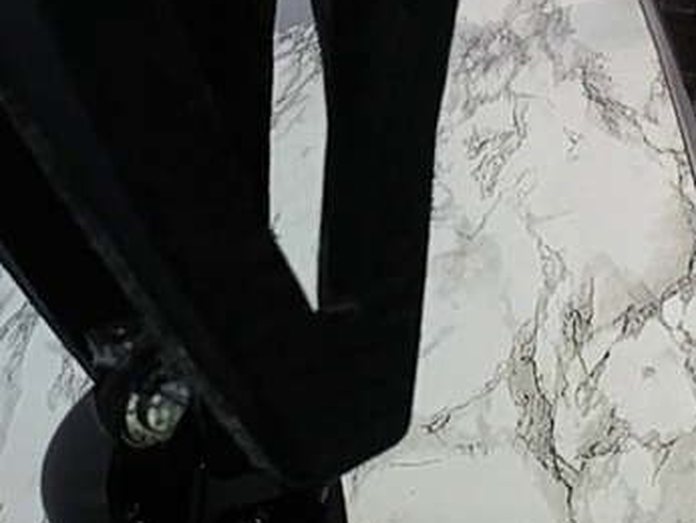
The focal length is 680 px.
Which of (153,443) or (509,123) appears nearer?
(153,443)

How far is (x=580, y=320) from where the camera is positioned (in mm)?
300

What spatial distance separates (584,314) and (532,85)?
206 mm

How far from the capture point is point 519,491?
25.5 centimetres

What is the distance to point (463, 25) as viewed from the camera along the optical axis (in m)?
0.55

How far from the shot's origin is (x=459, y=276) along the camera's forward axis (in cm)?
35.2

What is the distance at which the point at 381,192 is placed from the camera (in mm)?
68

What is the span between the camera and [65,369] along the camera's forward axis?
1.399 feet

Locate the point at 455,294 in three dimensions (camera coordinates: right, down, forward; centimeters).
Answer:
(5.5, 1.7, 34.5)

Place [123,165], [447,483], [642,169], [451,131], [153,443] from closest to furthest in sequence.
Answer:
1. [123,165]
2. [153,443]
3. [447,483]
4. [642,169]
5. [451,131]

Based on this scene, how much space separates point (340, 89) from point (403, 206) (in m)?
0.01

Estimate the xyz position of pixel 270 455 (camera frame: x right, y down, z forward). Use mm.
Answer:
(-7, 19, 63)

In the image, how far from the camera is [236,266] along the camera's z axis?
0.179 ft

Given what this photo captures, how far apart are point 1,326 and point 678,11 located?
57.2cm

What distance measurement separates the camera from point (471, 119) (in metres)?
0.45

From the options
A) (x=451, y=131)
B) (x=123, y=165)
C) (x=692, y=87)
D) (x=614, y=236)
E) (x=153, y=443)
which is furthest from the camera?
(x=451, y=131)

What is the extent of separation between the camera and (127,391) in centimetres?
7.9

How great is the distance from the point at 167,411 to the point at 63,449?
0.056ft

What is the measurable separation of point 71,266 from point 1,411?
410 millimetres

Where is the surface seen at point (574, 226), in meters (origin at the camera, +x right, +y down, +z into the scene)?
(0.119, -0.017, 0.343)

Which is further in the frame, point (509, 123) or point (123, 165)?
point (509, 123)

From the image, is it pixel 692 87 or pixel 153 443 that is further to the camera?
pixel 692 87

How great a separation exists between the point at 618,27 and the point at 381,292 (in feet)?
1.54
